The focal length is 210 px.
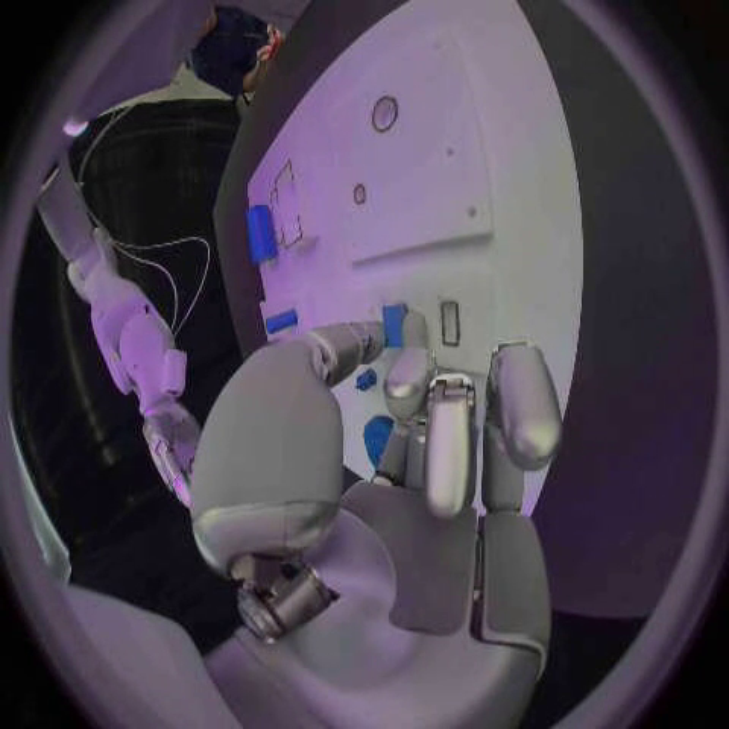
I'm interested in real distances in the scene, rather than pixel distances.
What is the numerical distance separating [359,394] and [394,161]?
0.175m

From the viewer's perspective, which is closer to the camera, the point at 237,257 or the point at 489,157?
the point at 489,157

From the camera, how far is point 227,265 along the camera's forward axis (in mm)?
433

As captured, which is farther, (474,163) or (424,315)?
(424,315)

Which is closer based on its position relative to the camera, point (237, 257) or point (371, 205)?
point (371, 205)

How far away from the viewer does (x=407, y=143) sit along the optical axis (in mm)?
98

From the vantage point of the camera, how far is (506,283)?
0.317 ft

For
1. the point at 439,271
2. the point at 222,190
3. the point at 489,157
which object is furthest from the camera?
the point at 222,190

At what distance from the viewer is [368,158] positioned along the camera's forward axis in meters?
0.118

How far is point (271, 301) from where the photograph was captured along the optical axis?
0.939 feet

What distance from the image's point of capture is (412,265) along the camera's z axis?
132mm

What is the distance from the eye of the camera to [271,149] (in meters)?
0.189

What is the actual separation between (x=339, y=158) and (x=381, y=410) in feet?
0.615

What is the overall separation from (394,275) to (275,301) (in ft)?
0.668

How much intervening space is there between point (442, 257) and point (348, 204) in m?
0.081

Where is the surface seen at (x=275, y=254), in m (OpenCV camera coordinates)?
(-0.120, -0.115, 0.238)

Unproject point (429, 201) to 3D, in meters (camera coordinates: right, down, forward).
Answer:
(0.036, -0.078, 0.104)

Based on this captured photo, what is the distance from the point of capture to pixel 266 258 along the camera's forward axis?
0.770 ft

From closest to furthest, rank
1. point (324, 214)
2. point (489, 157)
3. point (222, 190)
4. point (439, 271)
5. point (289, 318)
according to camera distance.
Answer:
point (489, 157) → point (439, 271) → point (324, 214) → point (289, 318) → point (222, 190)

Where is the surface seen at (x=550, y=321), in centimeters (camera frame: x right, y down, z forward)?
(10.0, -1.9, 8.5)

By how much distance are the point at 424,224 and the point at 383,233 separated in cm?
3.2

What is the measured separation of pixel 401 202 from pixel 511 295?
0.081 meters

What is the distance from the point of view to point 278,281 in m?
0.257
